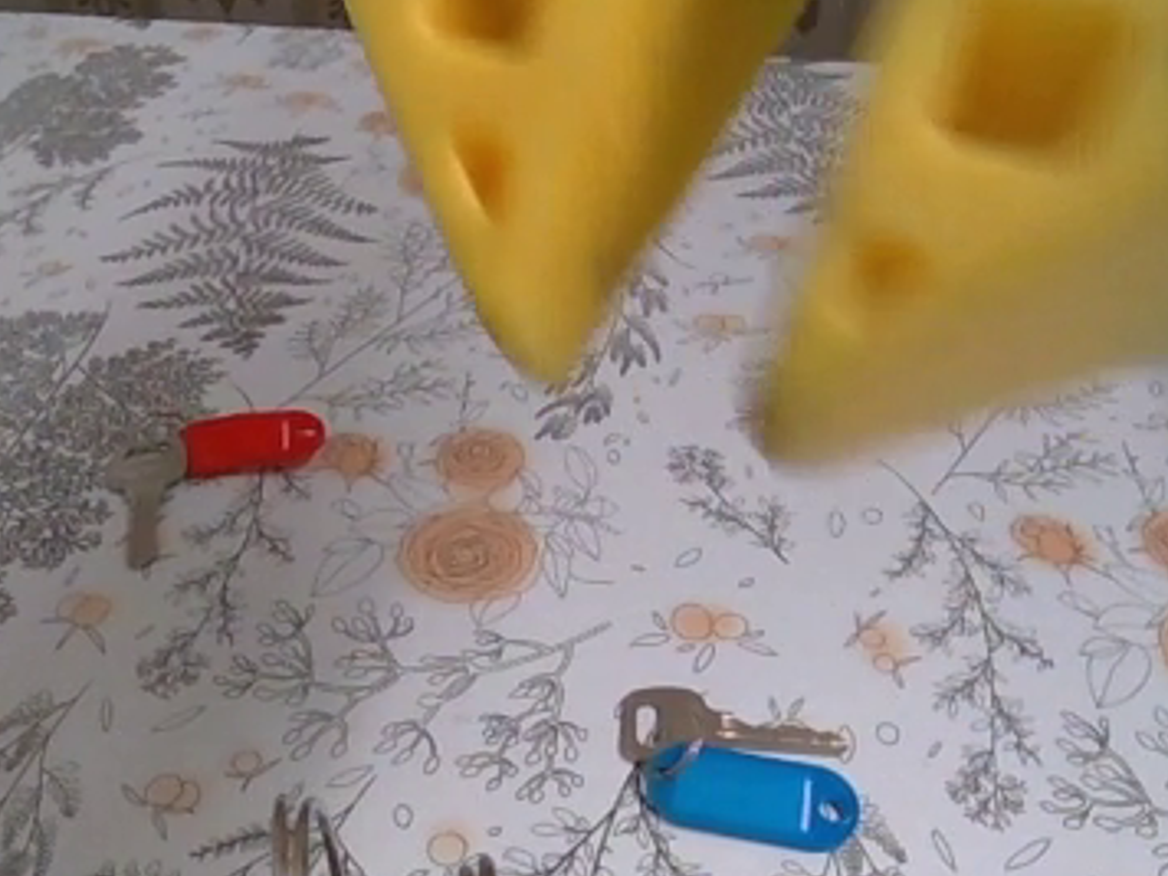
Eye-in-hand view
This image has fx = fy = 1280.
Okay, and how long is the blue-tagged key at (716, 789)?
[A] 50 mm
[B] 31 mm
[A]

At what distance from the camera does the blue-tagged key at (716, 789) appear?
[A] 51 mm
[B] 91 mm
[C] 292 mm
[D] 163 mm
[C]

Grasp planning: width of the blue-tagged key at (716, 789)?
[A] 10 mm
[B] 20 mm
[B]

